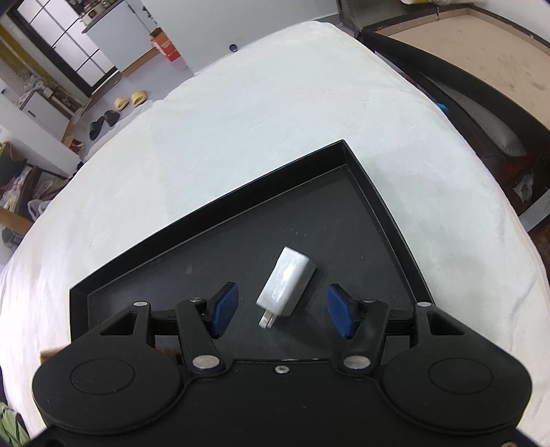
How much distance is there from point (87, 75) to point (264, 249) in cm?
313.8

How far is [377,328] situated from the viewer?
0.073 m

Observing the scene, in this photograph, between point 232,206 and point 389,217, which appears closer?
point 389,217

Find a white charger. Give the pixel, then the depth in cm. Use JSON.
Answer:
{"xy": [287, 281], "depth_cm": 17.5}

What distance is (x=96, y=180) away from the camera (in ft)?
1.303

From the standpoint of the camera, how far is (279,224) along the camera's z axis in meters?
0.230

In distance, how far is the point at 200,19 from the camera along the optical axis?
2.967 ft

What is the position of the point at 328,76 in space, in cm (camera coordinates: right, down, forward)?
(5.8, -19.7, 28.8)

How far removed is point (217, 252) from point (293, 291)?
0.096 m

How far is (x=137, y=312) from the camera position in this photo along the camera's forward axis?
0.079 meters

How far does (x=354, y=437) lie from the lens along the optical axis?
34 mm

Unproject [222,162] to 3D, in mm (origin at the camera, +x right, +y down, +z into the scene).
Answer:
(-71, -77, 288)

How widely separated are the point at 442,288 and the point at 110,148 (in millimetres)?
580

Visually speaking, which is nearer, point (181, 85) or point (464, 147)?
point (464, 147)

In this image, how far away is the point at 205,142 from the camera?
1.028 ft

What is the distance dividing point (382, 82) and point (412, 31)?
0.713ft

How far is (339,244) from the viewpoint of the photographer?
20.7 cm

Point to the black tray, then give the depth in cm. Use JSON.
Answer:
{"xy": [193, 254], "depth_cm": 24.8}

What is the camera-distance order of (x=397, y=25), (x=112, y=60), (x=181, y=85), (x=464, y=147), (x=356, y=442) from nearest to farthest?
(x=356, y=442)
(x=464, y=147)
(x=397, y=25)
(x=181, y=85)
(x=112, y=60)
